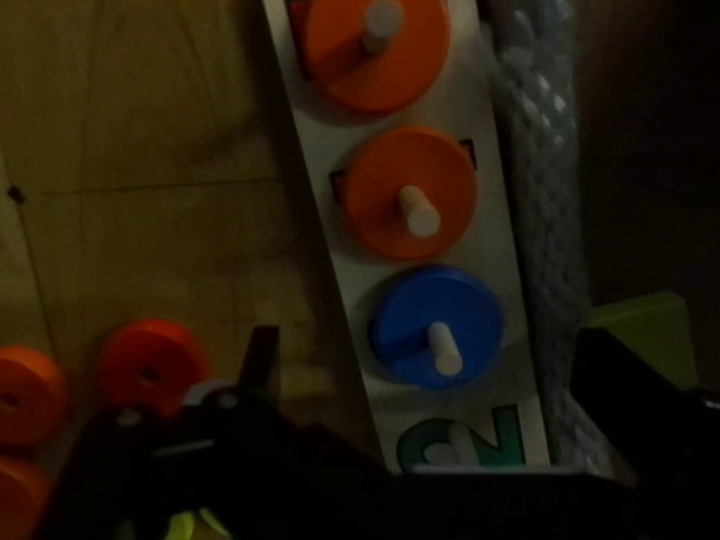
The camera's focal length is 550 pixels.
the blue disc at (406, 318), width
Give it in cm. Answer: About 3.8 cm
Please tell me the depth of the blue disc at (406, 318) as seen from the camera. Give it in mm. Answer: About 158 mm
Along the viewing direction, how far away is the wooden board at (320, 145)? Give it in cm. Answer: About 15.4 cm
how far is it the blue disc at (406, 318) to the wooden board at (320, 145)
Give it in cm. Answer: About 5.5 cm
